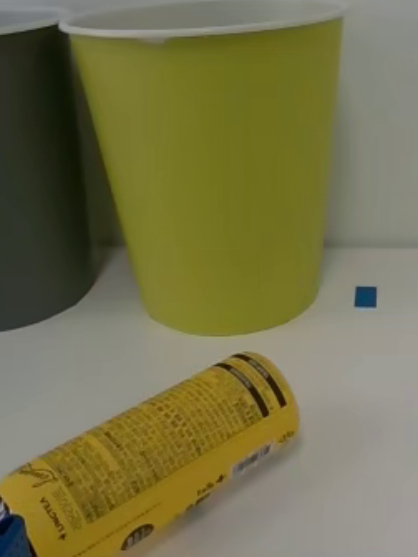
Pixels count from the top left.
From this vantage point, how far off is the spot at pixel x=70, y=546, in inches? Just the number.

11.7

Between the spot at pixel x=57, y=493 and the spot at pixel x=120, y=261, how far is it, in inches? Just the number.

15.5

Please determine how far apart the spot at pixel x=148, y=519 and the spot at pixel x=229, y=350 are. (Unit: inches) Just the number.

8.1

